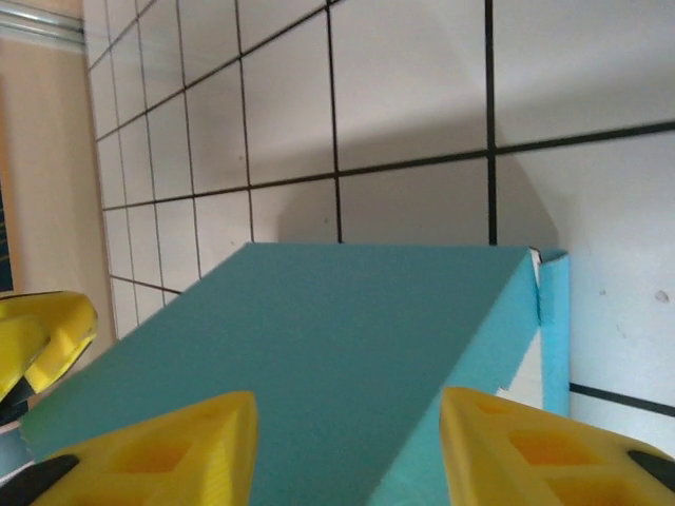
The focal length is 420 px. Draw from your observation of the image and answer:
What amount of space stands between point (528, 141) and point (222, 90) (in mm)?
260

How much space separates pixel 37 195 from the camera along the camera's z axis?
645 mm

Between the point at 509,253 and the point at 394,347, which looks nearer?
the point at 394,347

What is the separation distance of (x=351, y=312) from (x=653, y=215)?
0.375 feet

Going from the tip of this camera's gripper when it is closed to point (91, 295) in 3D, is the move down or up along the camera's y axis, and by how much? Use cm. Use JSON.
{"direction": "down", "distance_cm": 3.1}

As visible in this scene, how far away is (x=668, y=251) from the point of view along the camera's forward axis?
5.65 inches

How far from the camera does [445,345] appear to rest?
0.438 ft

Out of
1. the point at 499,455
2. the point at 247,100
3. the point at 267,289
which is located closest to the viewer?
the point at 499,455

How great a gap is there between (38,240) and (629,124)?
0.762 metres

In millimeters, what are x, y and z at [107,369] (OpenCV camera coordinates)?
(-115, 56, 207)

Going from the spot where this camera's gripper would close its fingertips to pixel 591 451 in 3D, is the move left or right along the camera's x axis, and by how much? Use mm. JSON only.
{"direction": "right", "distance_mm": 37}

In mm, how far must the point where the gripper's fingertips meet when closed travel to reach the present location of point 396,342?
54

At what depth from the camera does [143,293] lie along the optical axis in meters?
0.531

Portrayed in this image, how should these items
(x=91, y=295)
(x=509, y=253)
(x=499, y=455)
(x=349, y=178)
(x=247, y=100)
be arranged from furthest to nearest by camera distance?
(x=91, y=295)
(x=247, y=100)
(x=349, y=178)
(x=509, y=253)
(x=499, y=455)

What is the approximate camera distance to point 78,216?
0.683 m

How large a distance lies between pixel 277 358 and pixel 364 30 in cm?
18.2

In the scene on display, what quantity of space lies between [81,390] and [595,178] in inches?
9.60

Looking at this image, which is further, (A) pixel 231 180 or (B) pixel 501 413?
(A) pixel 231 180

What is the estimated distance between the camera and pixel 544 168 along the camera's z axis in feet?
0.557

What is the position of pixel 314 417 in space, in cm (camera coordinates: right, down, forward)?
(-0.7, 4.9, 12.7)

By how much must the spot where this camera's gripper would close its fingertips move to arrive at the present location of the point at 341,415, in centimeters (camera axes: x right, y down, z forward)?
(-0.1, 1.3, 3.1)

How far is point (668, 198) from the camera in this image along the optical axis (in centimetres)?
14.2

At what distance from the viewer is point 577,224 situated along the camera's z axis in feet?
0.535

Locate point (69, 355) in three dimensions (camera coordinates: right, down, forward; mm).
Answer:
(-153, 56, 235)

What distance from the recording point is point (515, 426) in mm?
71

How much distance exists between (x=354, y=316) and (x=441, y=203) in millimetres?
79

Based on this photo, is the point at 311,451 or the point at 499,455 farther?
the point at 311,451
